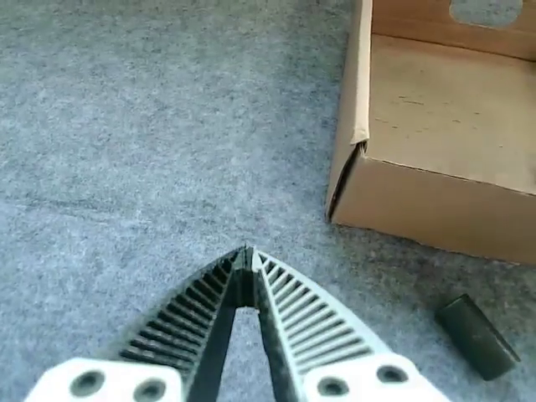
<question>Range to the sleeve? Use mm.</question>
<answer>158 mm</answer>
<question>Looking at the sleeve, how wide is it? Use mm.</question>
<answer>18 mm</answer>
